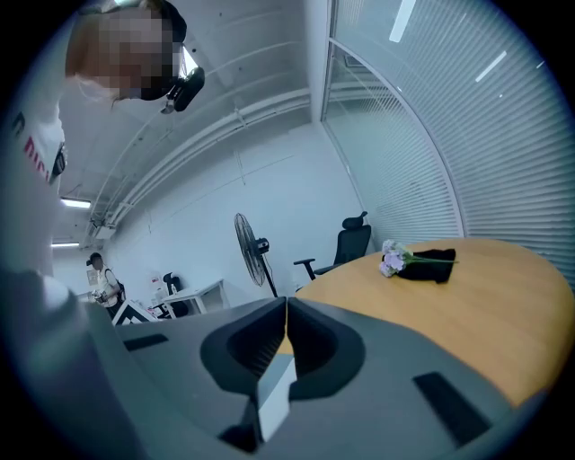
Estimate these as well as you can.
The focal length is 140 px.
Operator: How far back is pixel [322, 211] relative to pixel [379, 222], as seen by the camera?
Robot: about 1.7 feet
Operator: What's the depth of pixel [378, 231] in this frame?
Robot: about 4.3 feet
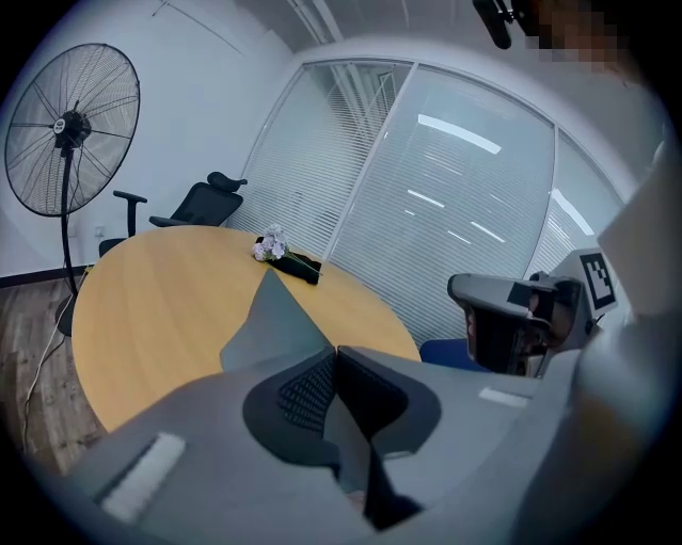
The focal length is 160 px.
Operator: How far back is pixel [232, 164] relative to pixel [350, 299], as seen by the camera?
Robot: about 1.6 feet
Operator: What's the depth of pixel [462, 261] in this frame?
Robot: about 2.5 feet
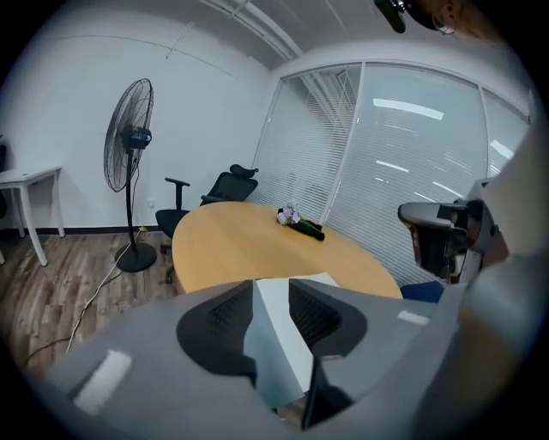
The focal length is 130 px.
Operator: What's the depth of pixel [274, 165] in this frame?
Robot: about 4.6 feet
